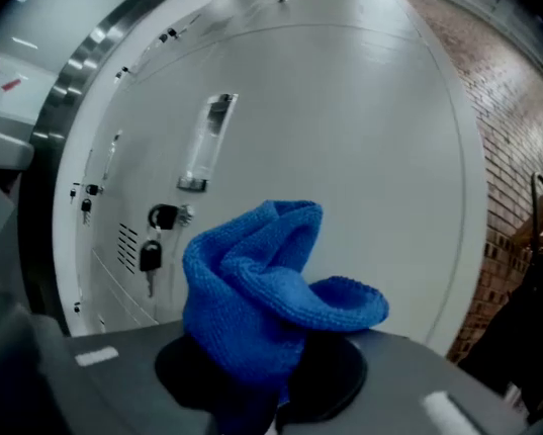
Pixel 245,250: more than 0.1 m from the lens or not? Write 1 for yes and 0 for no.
0
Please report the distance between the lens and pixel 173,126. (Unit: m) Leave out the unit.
0.155
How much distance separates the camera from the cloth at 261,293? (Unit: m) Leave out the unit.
0.051
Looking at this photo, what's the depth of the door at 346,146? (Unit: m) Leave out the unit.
0.099
